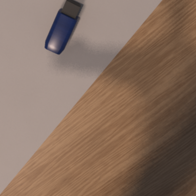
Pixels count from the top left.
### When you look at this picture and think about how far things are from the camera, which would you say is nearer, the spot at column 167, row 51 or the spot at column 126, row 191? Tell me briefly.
Pretty sure it's the spot at column 167, row 51.

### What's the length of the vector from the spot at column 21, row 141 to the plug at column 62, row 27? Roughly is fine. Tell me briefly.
I get 13 cm.

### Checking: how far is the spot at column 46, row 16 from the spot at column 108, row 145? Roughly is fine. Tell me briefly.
Straight line: 14 cm.

